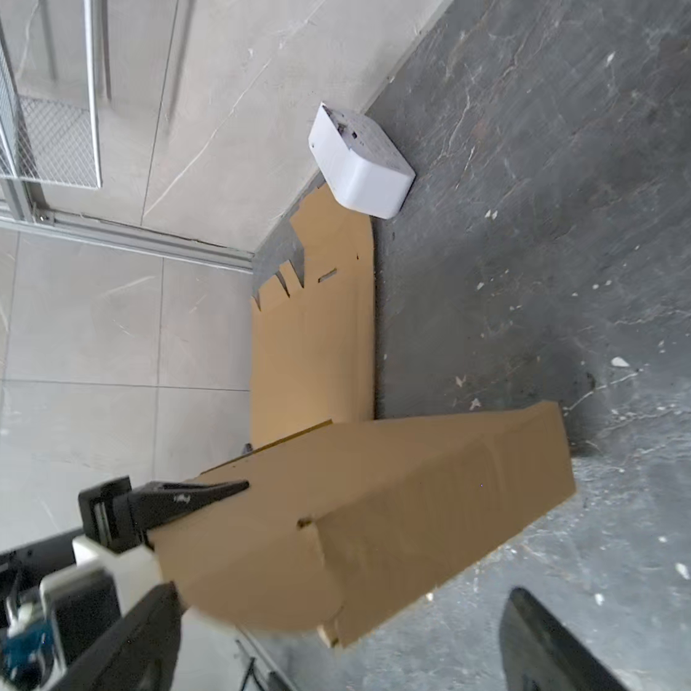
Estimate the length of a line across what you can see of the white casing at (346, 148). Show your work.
Actual size ≈ 13.5 cm
Endpoints: (318, 111), (396, 213)
Apparent size = √((396 - 318)² + (213 - 111)²) = 128 px
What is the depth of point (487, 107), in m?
0.341
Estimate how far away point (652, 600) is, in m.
0.220
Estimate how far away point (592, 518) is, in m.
0.250
